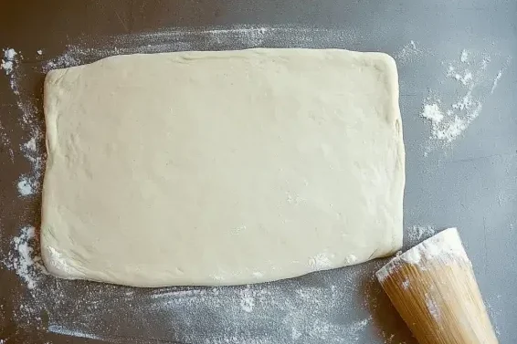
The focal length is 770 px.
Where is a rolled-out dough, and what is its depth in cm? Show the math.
Location: (222, 167)
Endpoints: (44, 181), (403, 151)
Span in pixels = sqrt((403 - 44)^2 + (181 - 151)^2) = 360 px
Physical span ≈ 35.9 cm
Depth = focal length * physical span / span in pixels = 770 * 35.9 / 360 = 76.8 cm
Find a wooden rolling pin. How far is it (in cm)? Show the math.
Location: (438, 292)
Endpoints: (408, 250), (474, 343)
Span in pixels = sqrt((474 - 408)^2 + (343 - 250)^2) = 114 px
Physical span ≈ 11.0 cm
Depth = focal length * physical span / span in pixels = 770 * 11.0 / 114 = 74.3 cm
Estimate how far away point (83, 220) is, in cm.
76.8
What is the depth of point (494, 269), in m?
0.791
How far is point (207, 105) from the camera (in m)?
0.773
